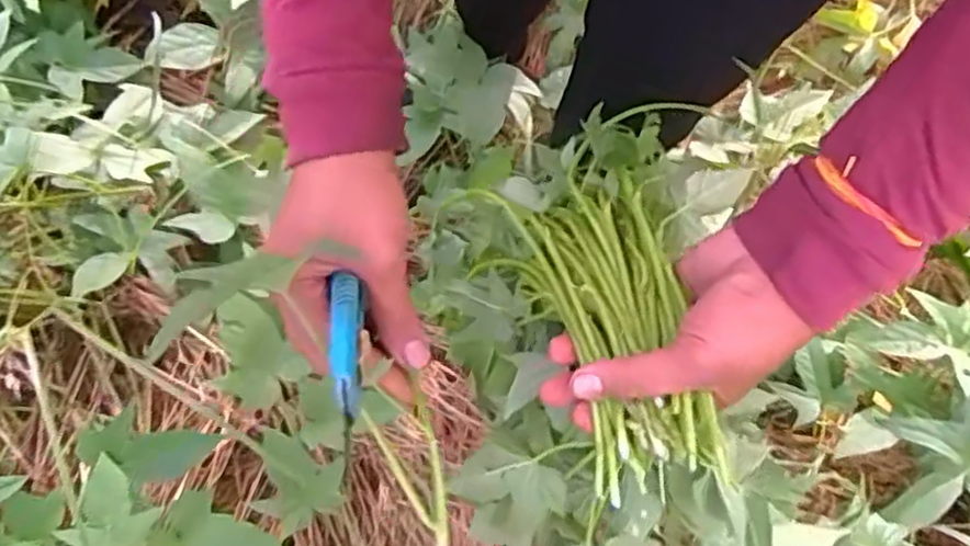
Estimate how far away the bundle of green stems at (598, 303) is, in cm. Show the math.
Edges: (566, 176), (646, 474)
Physical size ≈ 18.2 cm
Size in the image = √((646 − 566)² + (474 − 176)²) = 309 px
Focal length ≈ 770 px
Distance from the camera = focal length × physical size ÷ size in the image = 770 × 18.2 ÷ 309 = 45.4 cm
